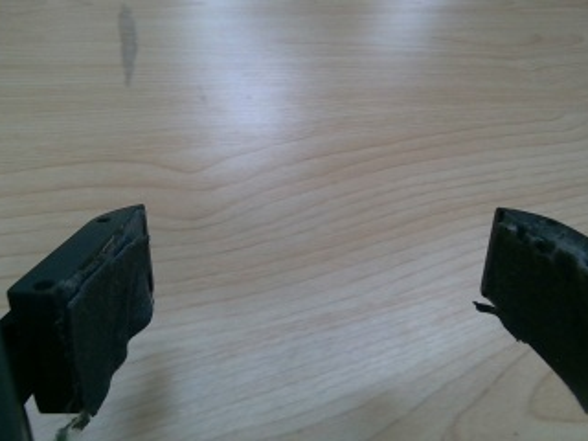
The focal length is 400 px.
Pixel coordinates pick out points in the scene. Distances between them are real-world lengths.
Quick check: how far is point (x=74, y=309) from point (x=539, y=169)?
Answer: approximately 8.5 inches
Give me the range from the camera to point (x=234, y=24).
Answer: approximately 9.9 inches
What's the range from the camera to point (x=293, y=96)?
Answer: approximately 8.3 inches
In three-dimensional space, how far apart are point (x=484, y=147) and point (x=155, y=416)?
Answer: approximately 7.5 inches
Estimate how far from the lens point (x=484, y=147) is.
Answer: approximately 8.2 inches
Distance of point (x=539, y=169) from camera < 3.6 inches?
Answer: no
